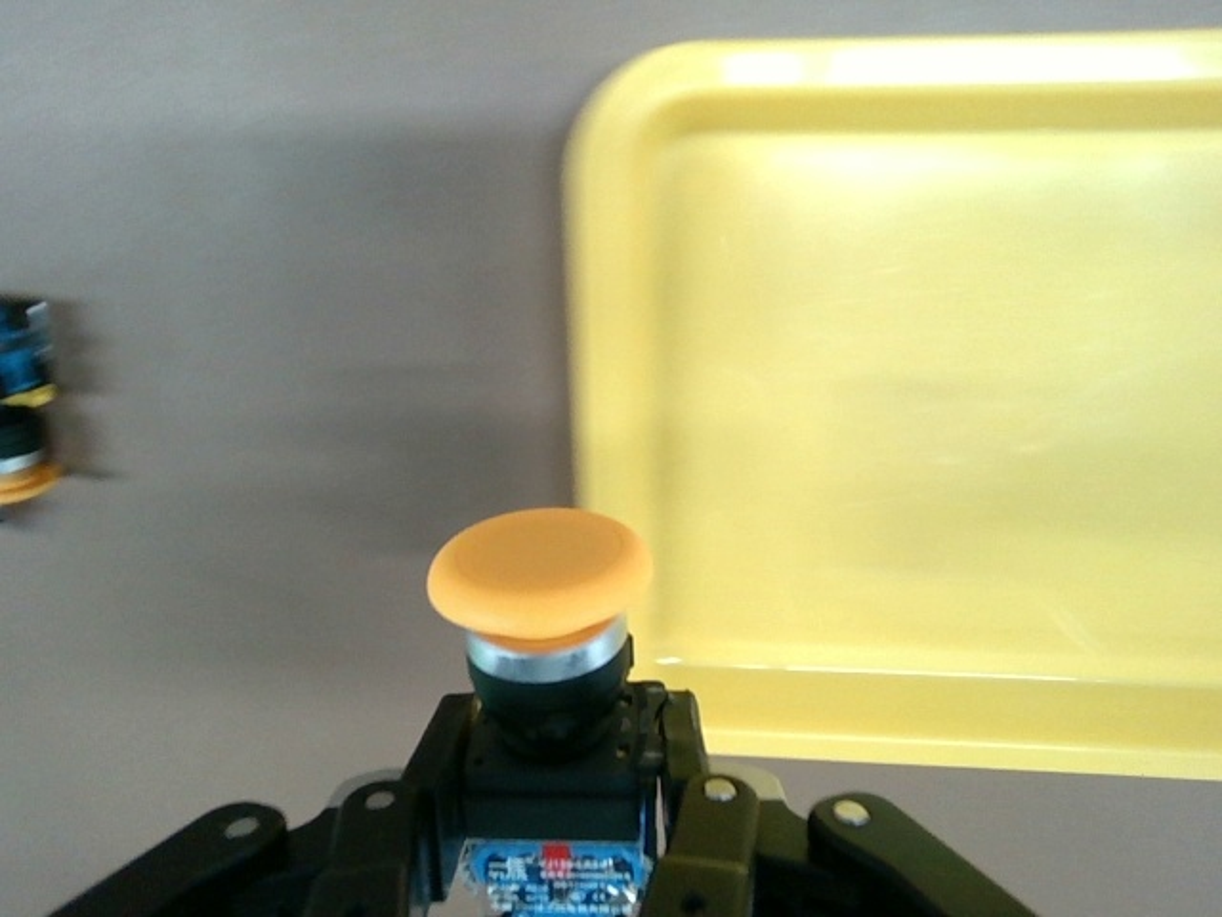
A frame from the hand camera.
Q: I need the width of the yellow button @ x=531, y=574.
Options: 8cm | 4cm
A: 4cm
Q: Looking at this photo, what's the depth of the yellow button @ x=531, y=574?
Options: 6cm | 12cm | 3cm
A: 12cm
